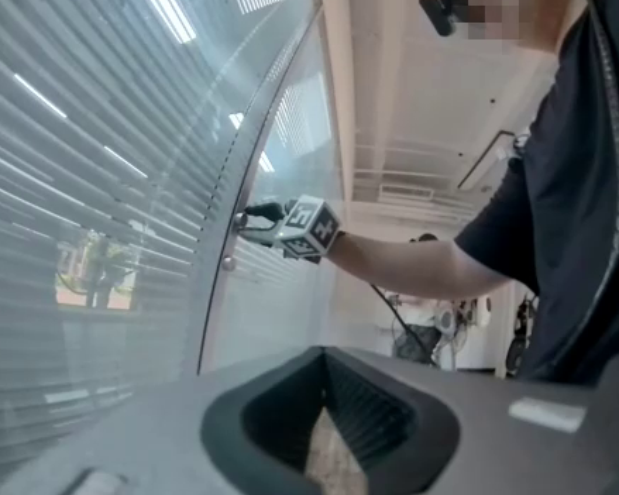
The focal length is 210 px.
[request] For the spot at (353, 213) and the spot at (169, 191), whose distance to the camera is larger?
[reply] spot at (353, 213)
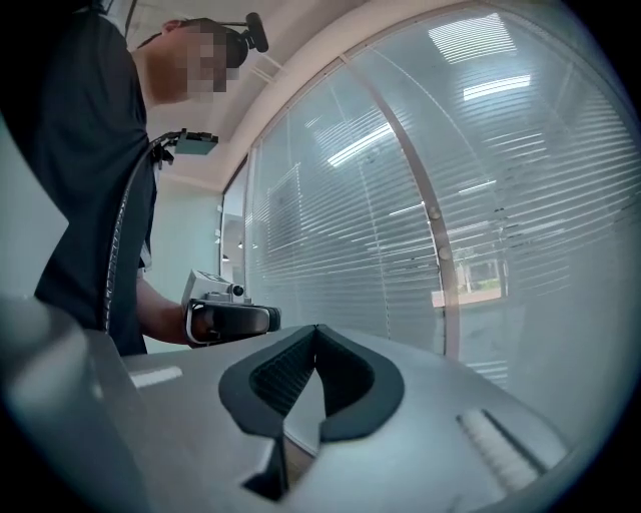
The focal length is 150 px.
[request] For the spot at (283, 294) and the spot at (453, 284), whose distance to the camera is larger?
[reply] spot at (283, 294)
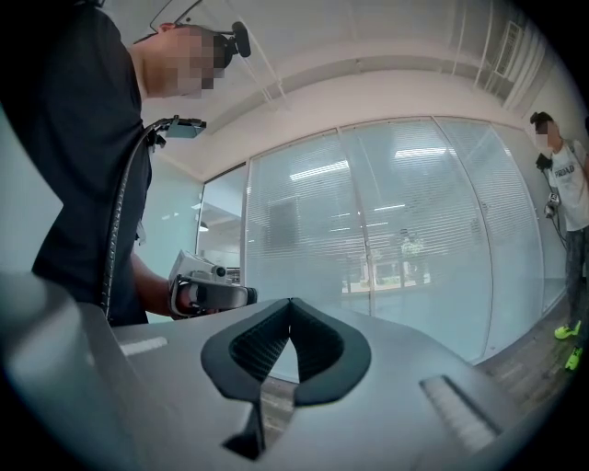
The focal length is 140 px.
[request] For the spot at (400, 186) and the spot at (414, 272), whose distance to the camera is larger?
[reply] spot at (400, 186)
